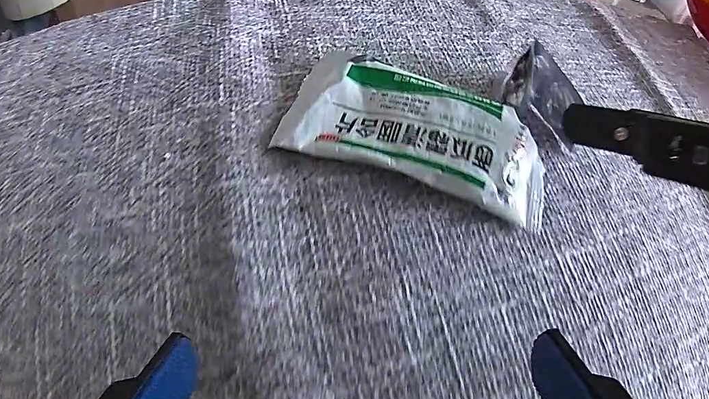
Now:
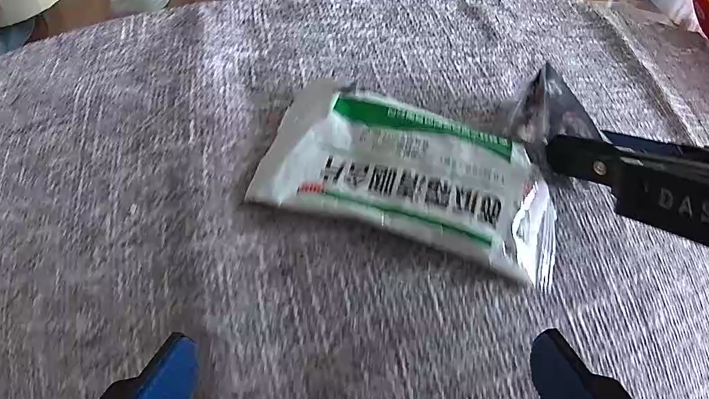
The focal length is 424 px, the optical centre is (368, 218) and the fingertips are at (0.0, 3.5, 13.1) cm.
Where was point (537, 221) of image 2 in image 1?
[526, 173]
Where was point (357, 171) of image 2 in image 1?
[368, 124]
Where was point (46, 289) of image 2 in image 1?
[82, 224]
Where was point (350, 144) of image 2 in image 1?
[362, 103]
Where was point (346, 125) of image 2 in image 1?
[358, 88]
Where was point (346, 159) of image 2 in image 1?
[358, 115]
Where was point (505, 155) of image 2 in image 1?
[496, 114]
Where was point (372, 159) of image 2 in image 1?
[381, 114]
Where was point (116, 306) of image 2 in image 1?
[149, 237]
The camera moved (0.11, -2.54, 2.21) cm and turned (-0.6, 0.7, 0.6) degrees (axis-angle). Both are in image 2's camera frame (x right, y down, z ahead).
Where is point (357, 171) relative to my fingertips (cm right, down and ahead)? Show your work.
Same point in image 1: (368, 124)
Lens distortion: small
With the camera's turn undone = (368, 124) rotated by (0.6, -0.7, -0.6) degrees = (362, 119)
Shift in y = 119 - 171 = -52 px
Pixels from centre = 119 - 218 = -99 px
Depth = (focal length * move down - pixels from centre * move ahead) / shift = (424 * (-2.54) - (-99) * 2.21) / (-52) = (-1076.96 - (-218.79)) / (-52) = -858.17 / (-52) = 16.5 cm
Right of the camera = (x - centre x) * depth / focal length = (357 - 368) * 16.5 / 424 = -0.4 cm
Down from the camera = (y - centre y) * depth / focal length = (171 - 218) * 16.5 / 424 = -1.8 cm
From the fingertips = (right, down, depth) - fingertips = (-0.4, -1.8, 16.5) - (0.0, 3.5, 13.1) = (-0.4, -5.3, 3.4) cm
Would the fingertips close on that exact spot? no
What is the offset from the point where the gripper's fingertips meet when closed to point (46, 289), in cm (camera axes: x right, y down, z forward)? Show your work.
Same point in image 1: (82, 224)
Lens distortion: too large to triangulate
Estimated depth ≈ 13.0 cm
Right of the camera ≈ -12.8 cm
Down from the camera ≈ 2.8 cm
From the fingertips = (right, down, depth) - fingertips = (-12.8, 2.8, 13.0) - (0.0, 3.5, 13.1) = (-12.8, -0.7, -0.1) cm
Would the fingertips close on that exact spot? no
